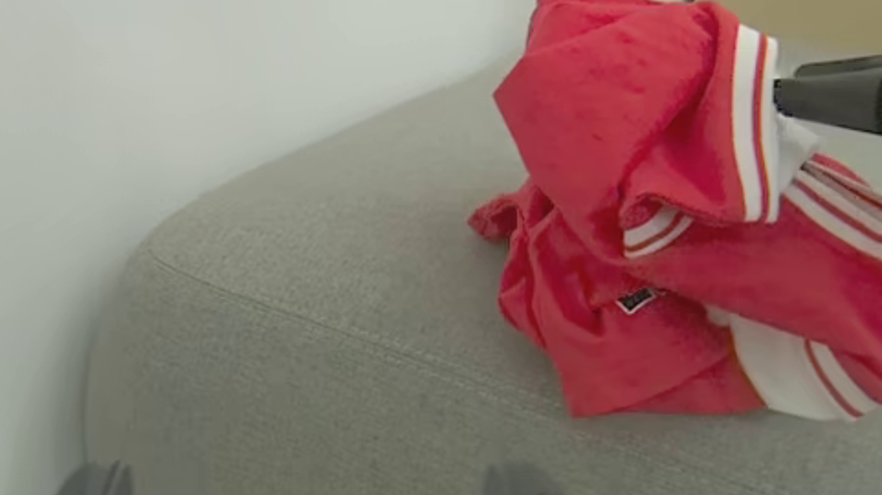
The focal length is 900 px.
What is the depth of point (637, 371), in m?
0.39
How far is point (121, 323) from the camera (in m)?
0.55
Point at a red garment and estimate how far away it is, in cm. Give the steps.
Location: (716, 264)
Edges: (683, 411), (730, 16)
Span in the image = √((730 − 683)² + (411 − 16)²) = 398 px
Physical span ≈ 17.0 cm
Depth = focal length × physical span ÷ span in the image = 900 × 17.0 ÷ 398 = 38.4 cm
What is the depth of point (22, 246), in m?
0.54
